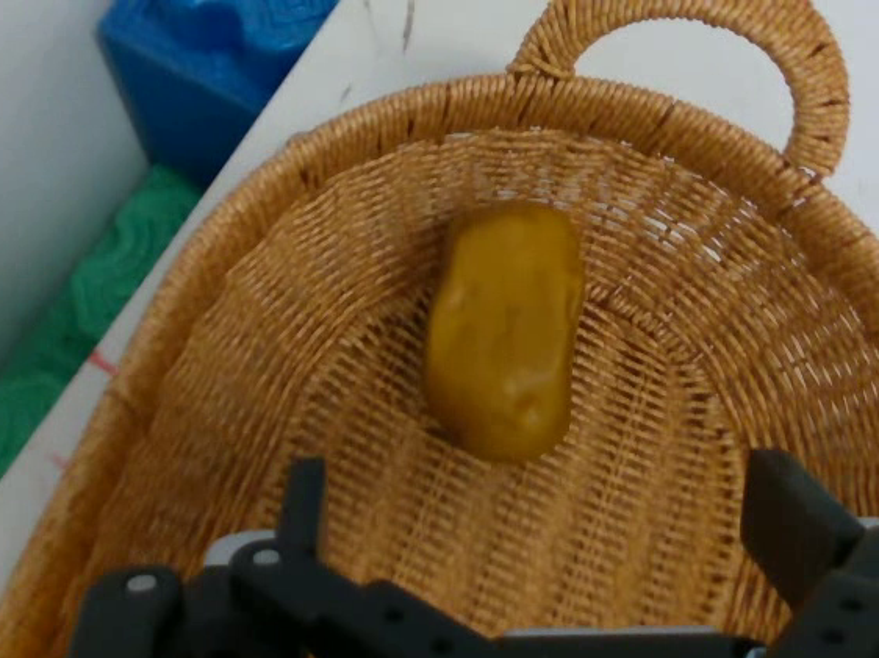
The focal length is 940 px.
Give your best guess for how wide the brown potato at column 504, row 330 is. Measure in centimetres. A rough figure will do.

5 cm

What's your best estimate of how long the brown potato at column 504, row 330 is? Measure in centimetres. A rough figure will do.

Roughly 9 cm.

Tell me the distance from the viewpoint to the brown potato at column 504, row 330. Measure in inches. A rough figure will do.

12 in or so.

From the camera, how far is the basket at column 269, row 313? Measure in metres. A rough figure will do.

I'd estimate 0.35 m.

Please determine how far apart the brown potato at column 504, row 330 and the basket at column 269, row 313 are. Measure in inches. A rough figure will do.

Around 3 in, point to point.

